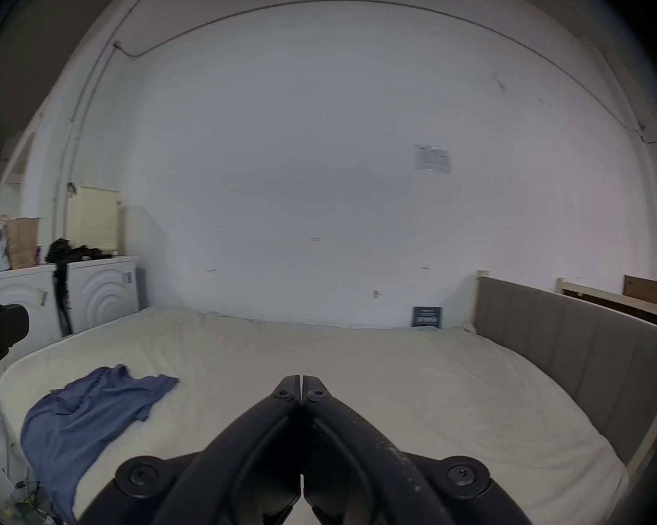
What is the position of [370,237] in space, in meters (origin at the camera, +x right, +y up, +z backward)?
(0.224, 0.134, -1.227)

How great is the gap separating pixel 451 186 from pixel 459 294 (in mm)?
619

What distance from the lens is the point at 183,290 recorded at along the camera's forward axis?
4.308ft

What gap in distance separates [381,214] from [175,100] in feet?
5.787

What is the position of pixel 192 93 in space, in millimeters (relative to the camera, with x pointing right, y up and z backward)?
(-967, 1299, -1229)

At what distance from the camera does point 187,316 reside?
110.0cm

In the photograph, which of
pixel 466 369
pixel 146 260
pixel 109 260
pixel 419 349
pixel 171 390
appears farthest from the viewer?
pixel 146 260

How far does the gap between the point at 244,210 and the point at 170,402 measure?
1077mm

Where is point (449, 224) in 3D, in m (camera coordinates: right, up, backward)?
(0.689, 0.220, -1.195)

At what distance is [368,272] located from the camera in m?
1.236

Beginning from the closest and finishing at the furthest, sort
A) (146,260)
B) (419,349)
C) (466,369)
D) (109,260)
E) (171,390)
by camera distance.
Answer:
(171,390)
(466,369)
(419,349)
(109,260)
(146,260)

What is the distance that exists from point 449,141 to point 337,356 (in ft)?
4.416

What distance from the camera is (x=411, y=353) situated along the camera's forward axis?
2.784ft

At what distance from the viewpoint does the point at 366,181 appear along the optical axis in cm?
121.2

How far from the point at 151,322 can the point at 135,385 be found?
0.630m

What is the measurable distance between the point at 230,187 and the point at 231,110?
56.3cm

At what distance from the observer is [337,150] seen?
1211mm

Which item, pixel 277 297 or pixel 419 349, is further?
pixel 277 297

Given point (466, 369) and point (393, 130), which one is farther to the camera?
point (393, 130)

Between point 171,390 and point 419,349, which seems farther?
point 419,349

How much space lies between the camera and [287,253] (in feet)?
4.125

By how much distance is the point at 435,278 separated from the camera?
47.77 inches

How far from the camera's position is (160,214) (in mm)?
1301
